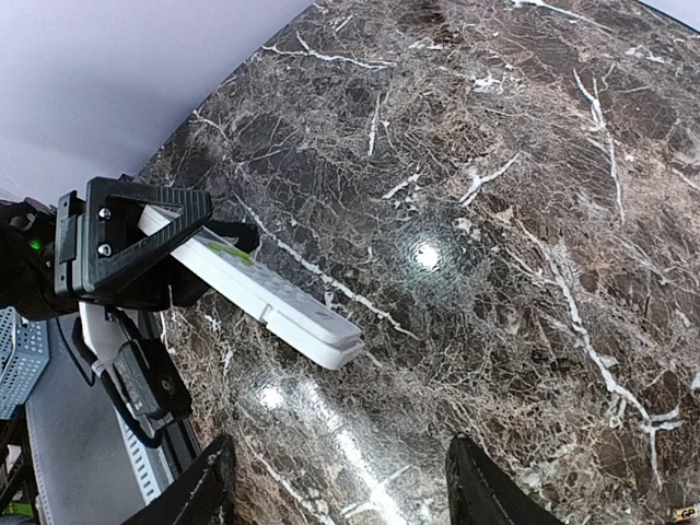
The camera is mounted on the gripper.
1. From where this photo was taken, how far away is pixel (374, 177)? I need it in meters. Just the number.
0.348
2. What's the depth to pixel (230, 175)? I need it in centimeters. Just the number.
45.3
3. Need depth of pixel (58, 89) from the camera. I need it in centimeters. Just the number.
44.3
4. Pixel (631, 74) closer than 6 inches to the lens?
no
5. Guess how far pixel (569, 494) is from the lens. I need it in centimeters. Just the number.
18.6
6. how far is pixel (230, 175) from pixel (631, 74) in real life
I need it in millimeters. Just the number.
472
